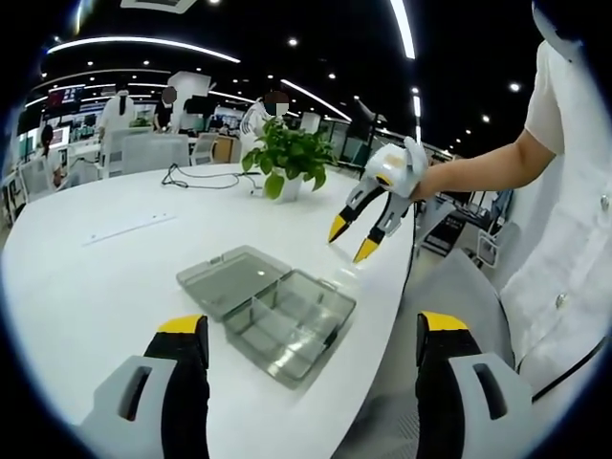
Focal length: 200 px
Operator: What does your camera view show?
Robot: A white table in an office holds an open clear plastic case, a leafy potted plant and a dark cable, while a person at the right holds a gripper with yellow tips over the table.
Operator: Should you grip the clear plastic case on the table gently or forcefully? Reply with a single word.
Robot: Gently
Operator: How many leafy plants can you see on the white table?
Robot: There is one leafy plant on the table.
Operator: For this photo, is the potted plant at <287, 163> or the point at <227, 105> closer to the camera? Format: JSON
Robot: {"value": "potted plant at <287, 163>"}
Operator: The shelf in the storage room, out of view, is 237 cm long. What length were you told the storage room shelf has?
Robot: 237 cm
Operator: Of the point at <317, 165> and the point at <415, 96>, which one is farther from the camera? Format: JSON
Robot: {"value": "point at <415, 96>"}
